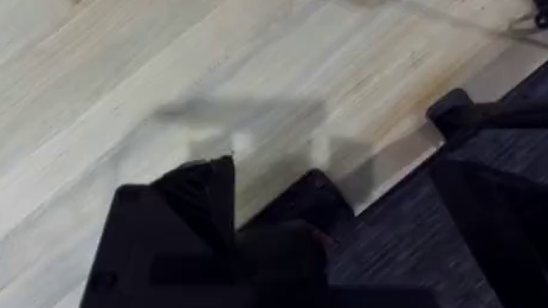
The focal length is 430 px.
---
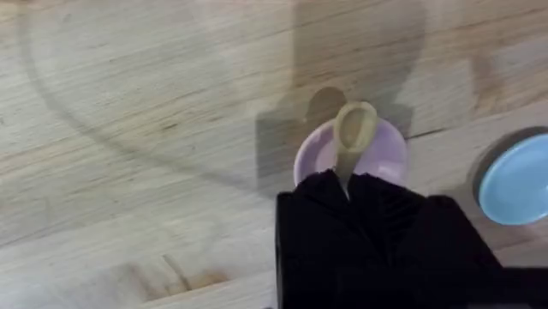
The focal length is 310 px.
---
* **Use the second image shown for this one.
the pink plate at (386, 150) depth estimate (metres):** 0.217
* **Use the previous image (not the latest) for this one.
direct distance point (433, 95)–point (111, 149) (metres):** 0.347
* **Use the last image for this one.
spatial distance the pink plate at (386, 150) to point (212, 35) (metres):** 0.137
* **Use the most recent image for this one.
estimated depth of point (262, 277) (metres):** 0.272
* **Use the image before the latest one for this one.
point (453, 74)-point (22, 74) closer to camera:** point (22, 74)
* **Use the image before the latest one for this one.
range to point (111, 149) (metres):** 0.435
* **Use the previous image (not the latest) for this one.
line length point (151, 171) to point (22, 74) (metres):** 0.164
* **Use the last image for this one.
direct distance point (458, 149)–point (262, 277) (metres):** 0.187
